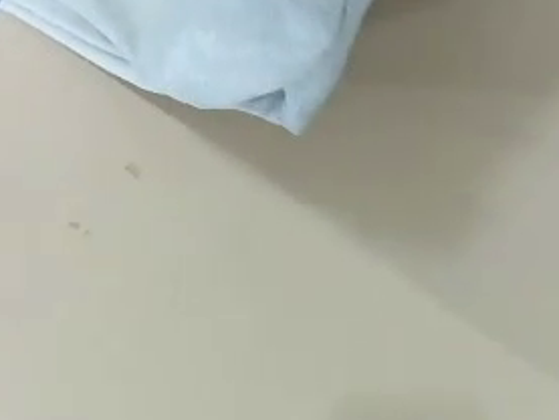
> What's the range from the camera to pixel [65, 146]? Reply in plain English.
Around 0.505 m.
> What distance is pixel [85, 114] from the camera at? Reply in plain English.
It's 0.504 m away.
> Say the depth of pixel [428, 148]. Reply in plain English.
I'd say 0.431 m.
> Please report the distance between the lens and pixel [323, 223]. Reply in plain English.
Looks like 0.444 m.
